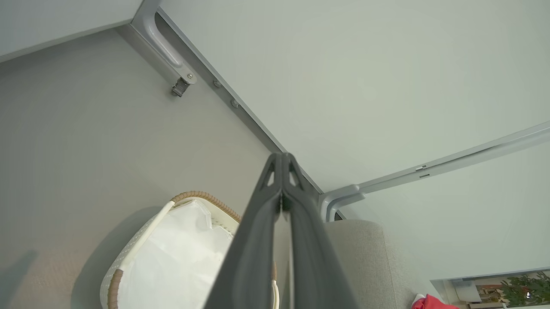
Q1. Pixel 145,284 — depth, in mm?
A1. Somewhere near 345 millimetres.

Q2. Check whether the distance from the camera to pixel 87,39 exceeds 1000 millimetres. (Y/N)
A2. N

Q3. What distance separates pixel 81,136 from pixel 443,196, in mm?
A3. Somewhere around 1165 millimetres.

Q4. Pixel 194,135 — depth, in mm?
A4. Estimated at 616 millimetres.

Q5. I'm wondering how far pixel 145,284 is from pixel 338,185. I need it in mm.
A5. I get 748 millimetres.

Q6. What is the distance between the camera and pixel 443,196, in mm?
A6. Around 824 millimetres.

